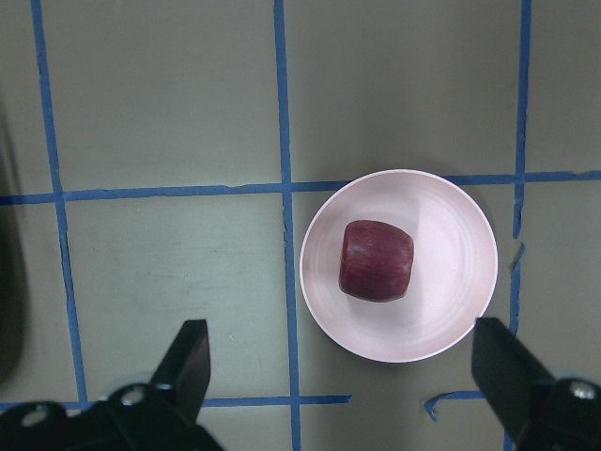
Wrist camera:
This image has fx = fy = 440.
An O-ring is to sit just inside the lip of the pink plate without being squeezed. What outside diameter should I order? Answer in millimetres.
189
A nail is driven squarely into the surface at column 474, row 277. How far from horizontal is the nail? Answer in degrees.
50
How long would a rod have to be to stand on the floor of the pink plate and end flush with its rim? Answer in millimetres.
24
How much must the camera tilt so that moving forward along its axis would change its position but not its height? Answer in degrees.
81
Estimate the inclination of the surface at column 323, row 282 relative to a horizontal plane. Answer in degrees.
17
